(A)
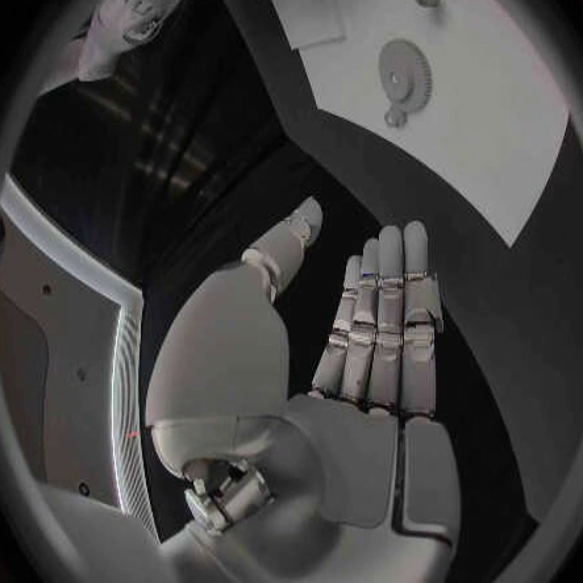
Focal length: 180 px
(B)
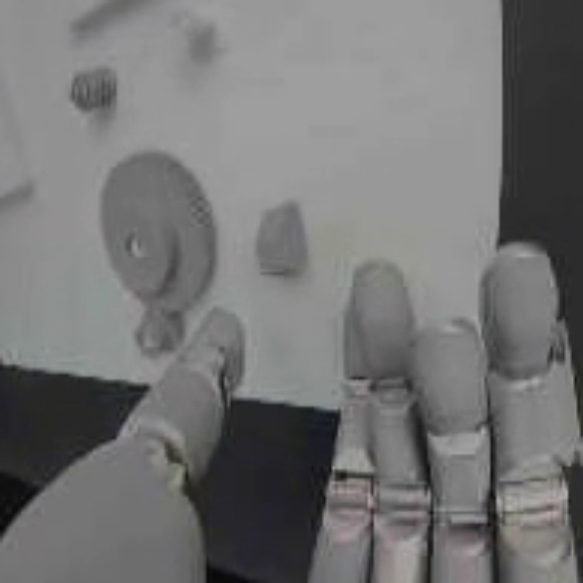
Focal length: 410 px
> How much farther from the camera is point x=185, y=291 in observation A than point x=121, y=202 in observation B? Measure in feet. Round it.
4 feet
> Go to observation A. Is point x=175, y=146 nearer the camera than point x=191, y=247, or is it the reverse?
point x=175, y=146
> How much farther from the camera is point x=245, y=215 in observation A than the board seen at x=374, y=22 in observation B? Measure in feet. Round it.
4 feet
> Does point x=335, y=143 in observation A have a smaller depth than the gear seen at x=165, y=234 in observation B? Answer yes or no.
no
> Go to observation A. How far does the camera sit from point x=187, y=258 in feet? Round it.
5 feet
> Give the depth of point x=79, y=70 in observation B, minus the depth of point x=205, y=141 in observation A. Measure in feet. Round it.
-3 feet
